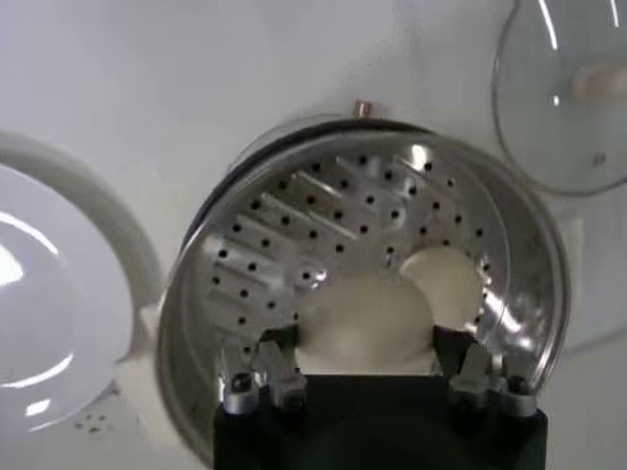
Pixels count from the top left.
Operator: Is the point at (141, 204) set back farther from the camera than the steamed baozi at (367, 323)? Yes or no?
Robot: yes
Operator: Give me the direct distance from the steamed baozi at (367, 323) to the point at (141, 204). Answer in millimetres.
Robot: Somewhere around 322 mm.
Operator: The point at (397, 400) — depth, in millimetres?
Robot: Somewhere near 145 mm.
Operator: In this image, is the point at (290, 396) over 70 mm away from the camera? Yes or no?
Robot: yes
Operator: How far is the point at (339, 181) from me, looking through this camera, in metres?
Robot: The point at (339, 181) sits about 0.321 m away.
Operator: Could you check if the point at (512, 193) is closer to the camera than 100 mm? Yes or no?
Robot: no
